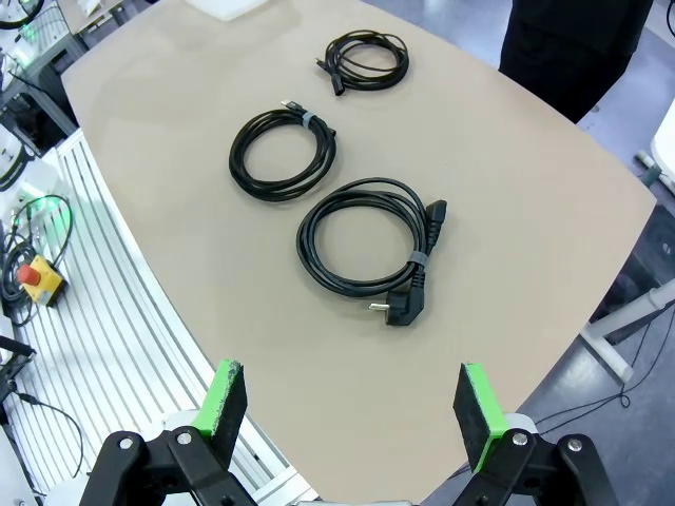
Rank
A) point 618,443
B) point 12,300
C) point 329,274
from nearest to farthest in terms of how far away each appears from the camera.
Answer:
point 329,274 → point 12,300 → point 618,443

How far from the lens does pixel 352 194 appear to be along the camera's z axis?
0.462 m

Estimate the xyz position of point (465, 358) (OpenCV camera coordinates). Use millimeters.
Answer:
(133, 103, 382)

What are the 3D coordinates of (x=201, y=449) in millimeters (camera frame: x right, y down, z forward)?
(-35, 48, 85)

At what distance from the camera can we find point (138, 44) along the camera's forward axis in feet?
2.326

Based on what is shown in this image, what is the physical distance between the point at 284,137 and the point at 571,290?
0.431 metres

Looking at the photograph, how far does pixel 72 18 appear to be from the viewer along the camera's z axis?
50.54 inches

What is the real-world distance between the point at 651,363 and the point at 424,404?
133.4cm

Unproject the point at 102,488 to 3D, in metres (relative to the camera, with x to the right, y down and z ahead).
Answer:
(-0.056, 0.053, 0.066)

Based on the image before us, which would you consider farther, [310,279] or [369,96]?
[369,96]

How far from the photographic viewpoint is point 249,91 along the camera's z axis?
22.62 inches

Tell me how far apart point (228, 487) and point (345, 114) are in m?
0.526

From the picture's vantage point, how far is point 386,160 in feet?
1.598

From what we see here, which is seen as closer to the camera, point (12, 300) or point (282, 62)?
point (282, 62)

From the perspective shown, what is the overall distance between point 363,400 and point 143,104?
0.630 metres

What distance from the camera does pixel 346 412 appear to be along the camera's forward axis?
0.376 metres

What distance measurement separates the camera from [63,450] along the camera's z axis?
522 millimetres

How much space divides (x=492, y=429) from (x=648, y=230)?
114.4 centimetres

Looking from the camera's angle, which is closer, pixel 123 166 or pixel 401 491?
pixel 401 491

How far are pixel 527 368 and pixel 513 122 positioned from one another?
0.343 metres

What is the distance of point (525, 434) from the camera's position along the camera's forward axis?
0.088 m

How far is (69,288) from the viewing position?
652 mm

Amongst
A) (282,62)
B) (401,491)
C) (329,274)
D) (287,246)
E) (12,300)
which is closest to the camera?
(401,491)
